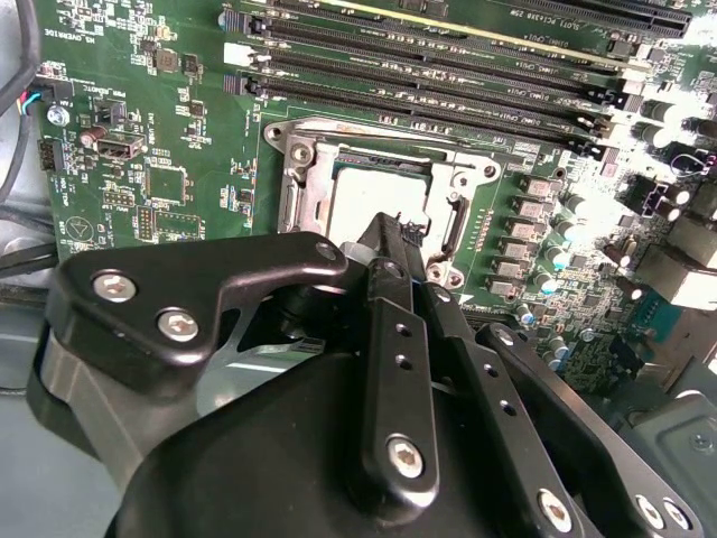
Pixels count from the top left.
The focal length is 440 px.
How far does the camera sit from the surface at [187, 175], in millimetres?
192
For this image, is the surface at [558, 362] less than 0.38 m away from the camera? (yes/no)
yes
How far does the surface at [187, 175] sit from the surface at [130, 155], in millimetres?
24
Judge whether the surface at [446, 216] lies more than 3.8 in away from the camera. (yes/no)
yes
